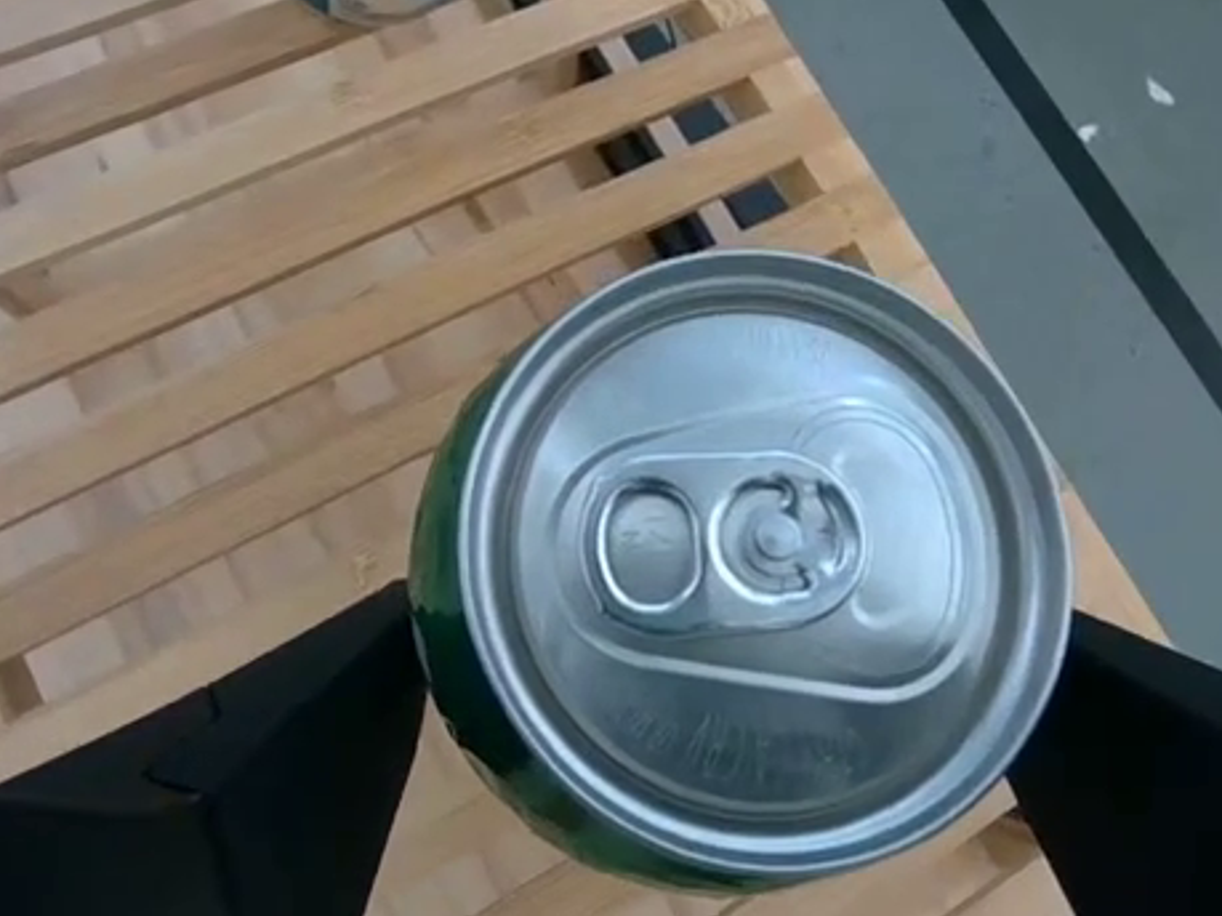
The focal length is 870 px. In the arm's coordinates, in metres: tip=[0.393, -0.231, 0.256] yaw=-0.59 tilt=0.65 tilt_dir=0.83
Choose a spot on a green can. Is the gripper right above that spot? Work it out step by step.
Green can: pixel (746, 571)
Where the gripper would land: (712, 611)
Error right in the image ≈ -0.002 m
Error up in the image ≈ 0.000 m
Image right, in the arm's axes = (cos(yaw), sin(yaw)) = (cos(-0.59), sin(-0.59)) = (0.831, -0.556)
Image up, in the arm's axes = (-sin(yaw), cos(yaw)) = (0.556, 0.831)
Move = error right × image right + error up × image up = -0.002 × (0.831, -0.556) + 0.000 × (0.556, 0.831) = (-0.002, 0.001) m
Target = tip + move = (0.393, -0.231) + (-0.002, 0.001) = (0.391, -0.230) m
Length of the move = √((-0.002)² + 0.001²) = 0.002 m
Lined up (within 0.02 m)? 0.002 < 0.02, so yes
